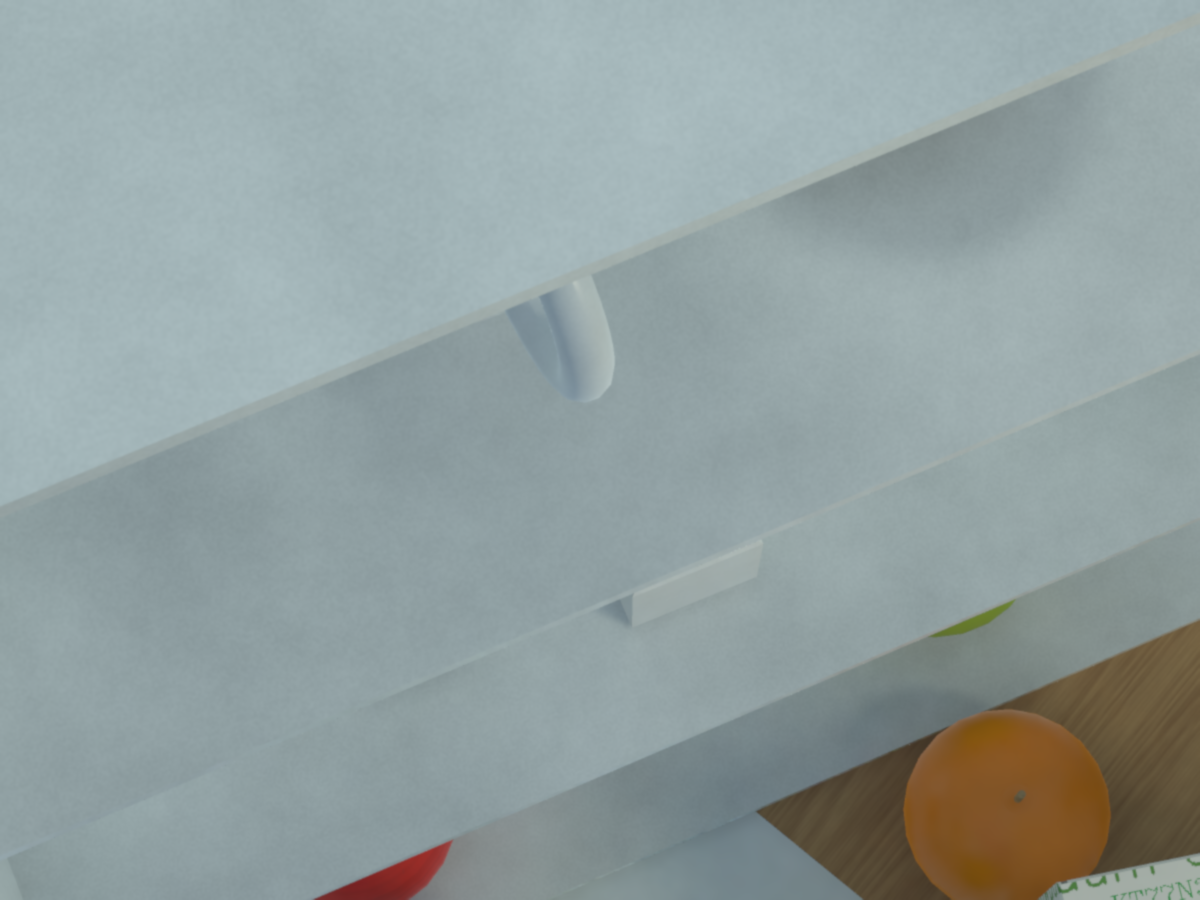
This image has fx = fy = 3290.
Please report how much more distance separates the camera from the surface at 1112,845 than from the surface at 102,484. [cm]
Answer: Approx. 42.7 centimeters.
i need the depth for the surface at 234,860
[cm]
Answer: Approx. 84.6 centimeters.
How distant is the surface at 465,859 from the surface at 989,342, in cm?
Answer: Approx. 45.9 centimeters.
